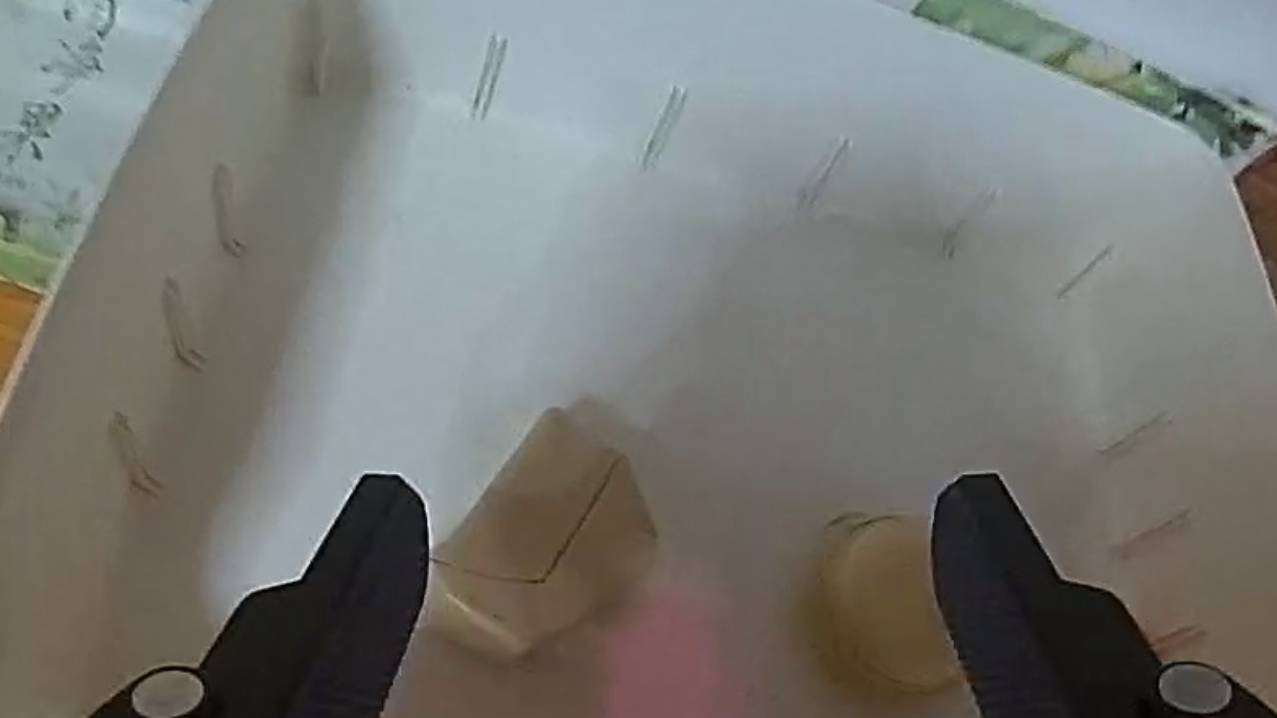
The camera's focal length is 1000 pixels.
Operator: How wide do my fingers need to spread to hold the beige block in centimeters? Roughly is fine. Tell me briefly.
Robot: Looks like 4cm.
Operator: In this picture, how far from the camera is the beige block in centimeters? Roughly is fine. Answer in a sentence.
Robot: I'd estimate 22cm.
